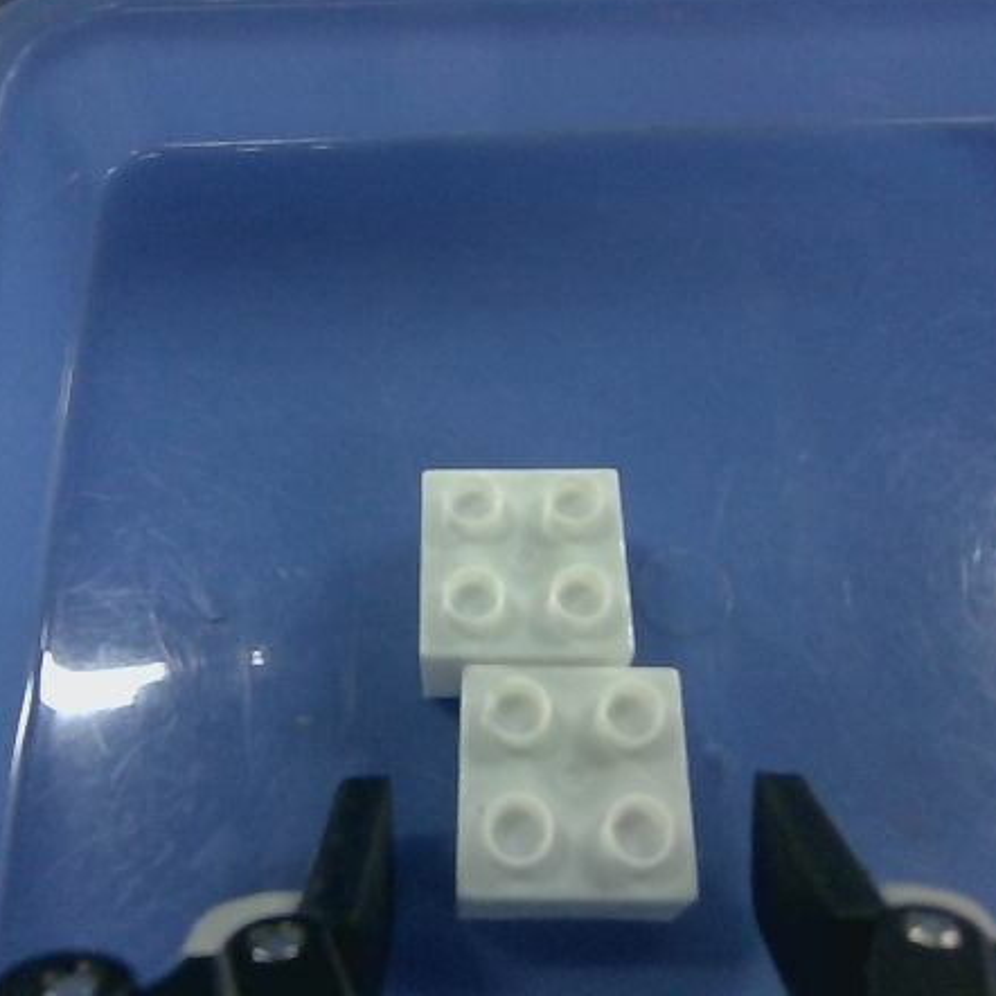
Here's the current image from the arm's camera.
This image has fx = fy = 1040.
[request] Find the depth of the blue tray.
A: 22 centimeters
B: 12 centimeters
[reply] A
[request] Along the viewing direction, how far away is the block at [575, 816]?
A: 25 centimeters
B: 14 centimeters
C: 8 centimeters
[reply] B
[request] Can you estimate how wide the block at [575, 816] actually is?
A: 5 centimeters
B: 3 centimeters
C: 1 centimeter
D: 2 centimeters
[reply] B
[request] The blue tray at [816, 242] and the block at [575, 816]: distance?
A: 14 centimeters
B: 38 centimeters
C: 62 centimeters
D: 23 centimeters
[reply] A
